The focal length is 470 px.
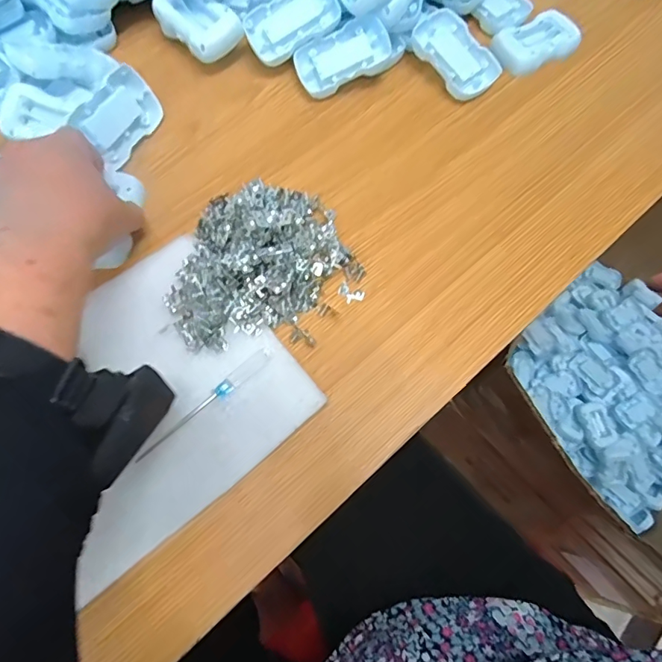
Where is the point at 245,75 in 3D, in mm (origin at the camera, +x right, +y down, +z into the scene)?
(-84, -251, 462)

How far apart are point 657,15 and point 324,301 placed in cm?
53.5

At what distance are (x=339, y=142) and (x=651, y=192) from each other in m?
0.291

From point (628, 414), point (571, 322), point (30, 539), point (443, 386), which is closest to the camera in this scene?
point (30, 539)

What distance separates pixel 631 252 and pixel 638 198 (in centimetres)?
83.5

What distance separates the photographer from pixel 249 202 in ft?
1.270

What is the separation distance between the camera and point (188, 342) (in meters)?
0.346

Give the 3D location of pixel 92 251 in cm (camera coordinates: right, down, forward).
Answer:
(-14.2, -4.7, 27.4)

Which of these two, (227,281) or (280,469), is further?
(227,281)

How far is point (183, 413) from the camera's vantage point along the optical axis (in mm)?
328

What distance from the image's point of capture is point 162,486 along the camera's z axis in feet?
1.026

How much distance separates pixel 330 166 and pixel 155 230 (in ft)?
0.565

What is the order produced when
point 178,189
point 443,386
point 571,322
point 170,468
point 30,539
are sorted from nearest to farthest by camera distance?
point 30,539 < point 170,468 < point 443,386 < point 178,189 < point 571,322

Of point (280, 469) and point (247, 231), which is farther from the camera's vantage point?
point (247, 231)

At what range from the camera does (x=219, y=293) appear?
355 millimetres

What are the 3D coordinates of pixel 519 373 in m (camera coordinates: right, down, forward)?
(0.401, 0.092, 1.005)

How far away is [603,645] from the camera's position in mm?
366

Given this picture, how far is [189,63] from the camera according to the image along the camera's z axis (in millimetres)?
468

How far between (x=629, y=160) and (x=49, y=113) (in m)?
0.561

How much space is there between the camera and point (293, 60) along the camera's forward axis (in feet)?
1.498

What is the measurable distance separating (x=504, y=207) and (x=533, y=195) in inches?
1.33

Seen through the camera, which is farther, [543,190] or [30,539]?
[543,190]

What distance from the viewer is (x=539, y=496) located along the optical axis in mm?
745
